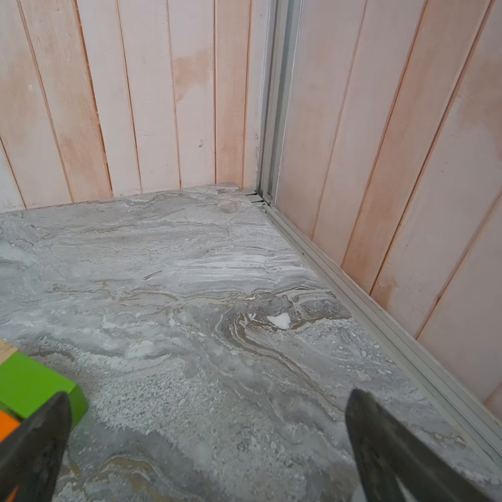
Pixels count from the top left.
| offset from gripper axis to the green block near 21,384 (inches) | 5.0 to the left; 2.9 down |
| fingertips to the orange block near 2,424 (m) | 0.154 |
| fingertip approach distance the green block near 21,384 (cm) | 6.7 |
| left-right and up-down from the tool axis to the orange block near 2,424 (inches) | 5.0 to the left; 3.0 down |
